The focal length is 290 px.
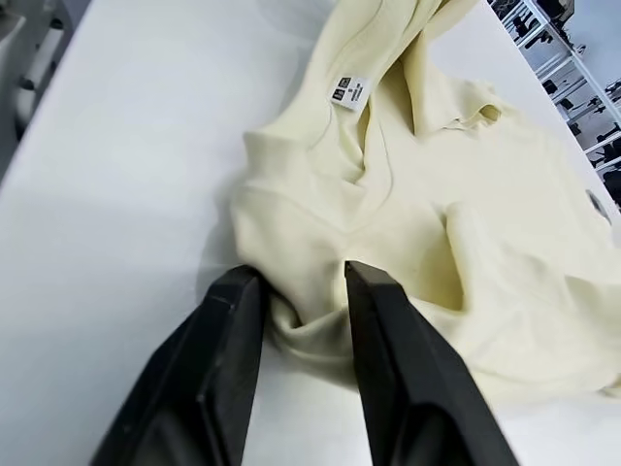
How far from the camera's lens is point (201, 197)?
103 millimetres

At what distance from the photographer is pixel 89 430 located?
0.219 ft

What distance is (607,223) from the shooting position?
1.060 feet

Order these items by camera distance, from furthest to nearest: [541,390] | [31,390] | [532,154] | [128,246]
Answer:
[532,154]
[541,390]
[128,246]
[31,390]

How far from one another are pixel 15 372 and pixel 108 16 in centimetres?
14.0

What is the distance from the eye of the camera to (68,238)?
0.081m

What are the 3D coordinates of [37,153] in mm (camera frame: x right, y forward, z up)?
(-82, 88, 29)

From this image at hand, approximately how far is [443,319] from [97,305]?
0.115 meters

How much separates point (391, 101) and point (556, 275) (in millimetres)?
144

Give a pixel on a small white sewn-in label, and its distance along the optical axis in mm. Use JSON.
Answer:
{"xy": [348, 92], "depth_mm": 154}

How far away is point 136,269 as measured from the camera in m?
0.086

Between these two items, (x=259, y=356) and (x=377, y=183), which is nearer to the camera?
(x=259, y=356)

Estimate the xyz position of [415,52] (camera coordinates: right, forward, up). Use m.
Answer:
(0.067, 0.188, 0.125)

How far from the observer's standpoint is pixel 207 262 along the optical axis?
0.305 feet

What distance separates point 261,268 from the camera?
87 millimetres

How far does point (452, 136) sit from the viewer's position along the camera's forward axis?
0.726 ft

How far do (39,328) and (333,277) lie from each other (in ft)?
0.254

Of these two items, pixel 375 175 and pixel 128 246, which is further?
pixel 375 175
